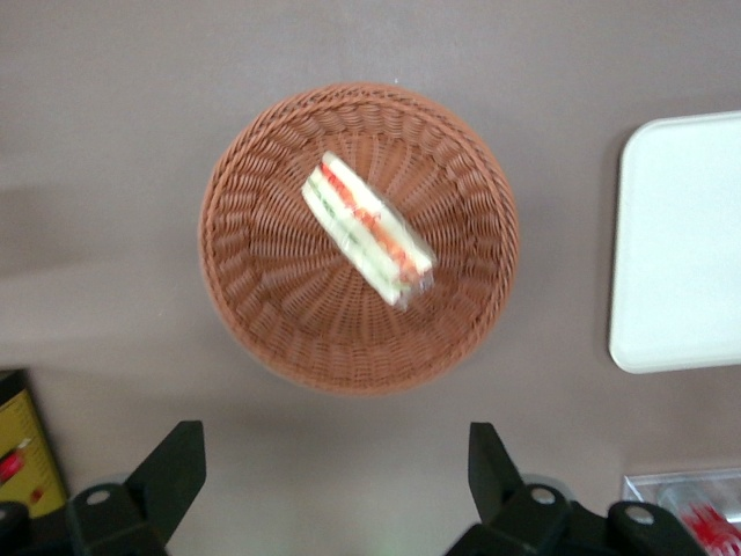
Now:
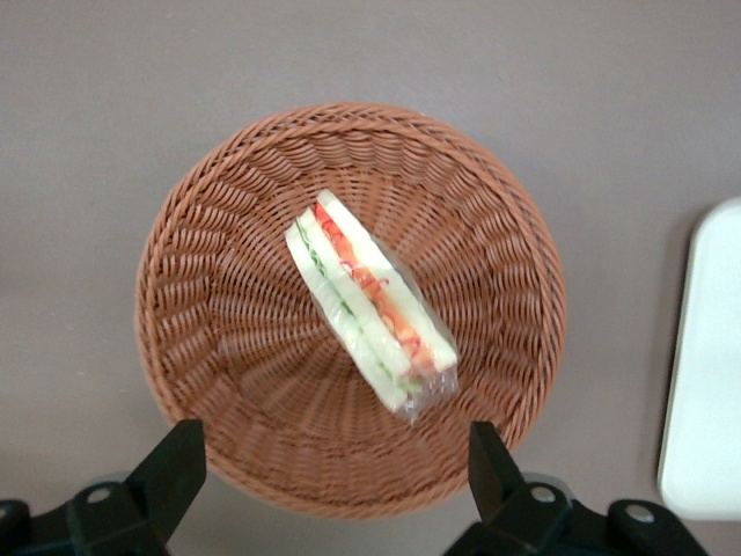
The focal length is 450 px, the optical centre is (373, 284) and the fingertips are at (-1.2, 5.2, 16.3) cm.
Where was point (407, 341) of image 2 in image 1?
[396, 256]
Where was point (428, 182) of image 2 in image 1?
[406, 136]
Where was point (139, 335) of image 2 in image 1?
[205, 277]
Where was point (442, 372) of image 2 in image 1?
[422, 274]
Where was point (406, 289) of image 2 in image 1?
[394, 219]
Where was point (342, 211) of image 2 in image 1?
[341, 167]
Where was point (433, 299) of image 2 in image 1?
[419, 226]
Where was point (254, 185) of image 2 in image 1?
[273, 155]
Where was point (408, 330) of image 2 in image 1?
[396, 248]
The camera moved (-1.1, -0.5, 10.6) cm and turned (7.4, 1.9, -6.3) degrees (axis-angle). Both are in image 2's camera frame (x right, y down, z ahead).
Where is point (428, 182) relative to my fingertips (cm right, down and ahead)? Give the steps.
In image 1: (406, 136)
Lens distortion: small
With the camera's turn undone = (406, 136) rotated by (-7.4, -1.9, 6.3) degrees = (403, 202)
Disparity in x = 403 - 428 = -25 px
Pixels from centre = 403 - 373 = 30 px
Depth = (focal length · move right - pixels from centre · move ahead) / disparity = (450 · (-1.1) - 30 · 10.6) / (-25) = (-495 - 318) / (-25) = -813 / (-25) = 32.5 cm
Right of the camera = (x - centre x) · depth / focal length = (428 - 373) · 32.5 / 450 = 4.0 cm
Down from the camera = (y - centre y) · depth / focal length = (182 - 284) · 32.5 / 450 = -7.4 cm
Offset = (right, down, depth) - fingertips = (4.0, -7.4, 32.5) - (-1.2, 5.2, 16.3) = (5.2, -12.6, 16.2) cm
Between the fingers? no
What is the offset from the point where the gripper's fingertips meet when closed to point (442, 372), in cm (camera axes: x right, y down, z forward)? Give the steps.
In image 1: (422, 274)
Lens distortion: small
With the camera's turn undone = (422, 274) rotated by (-7.4, -1.9, 6.3) degrees = (405, 337)
Disparity in x = 405 - 442 = -37 px
Pixels from centre = 405 - 373 = 32 px
Depth = (focal length · move right - pixels from centre · move ahead) / disparity = (450 · (-1.1) - 32 · 10.6) / (-37) = (-495 - 339.2) / (-37) = -834.2 / (-37) = 22.5 cm
Right of the camera = (x - centre x) · depth / focal length = (442 - 373) · 22.5 / 450 = 3.5 cm
Down from the camera = (y - centre y) · depth / focal length = (372 - 284) · 22.5 / 450 = 4.4 cm
Offset = (right, down, depth) - fingertips = (3.5, 4.4, 22.5) - (-1.2, 5.2, 16.3) = (4.7, -0.8, 6.2) cm
Between the fingers? no
